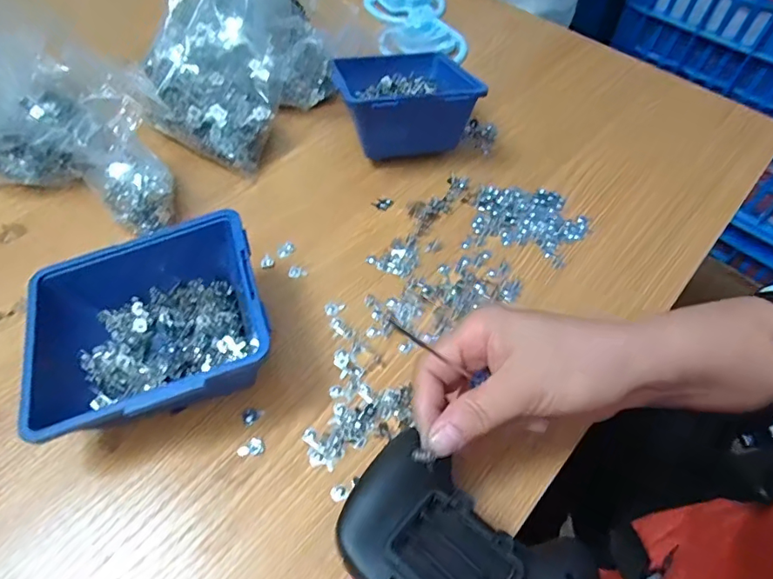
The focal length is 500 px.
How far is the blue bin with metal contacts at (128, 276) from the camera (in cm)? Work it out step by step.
Edges: (21, 377), (266, 313)
True size ~ 16.4 cm
Apparent size = sqrt((266 - 21)**2 + (377 - 313)**2) = 253 px
Depth = focal length * true size / apparent size = 500 * 16.4 / 253 = 32.4 cm
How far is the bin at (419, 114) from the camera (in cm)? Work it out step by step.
Edges: (336, 87), (488, 87)
True size ~ 14.4 cm
Apparent size = 488 - 336 = 152 px
Depth = focal length * true size / apparent size = 500 * 14.4 / 152 = 47.4 cm
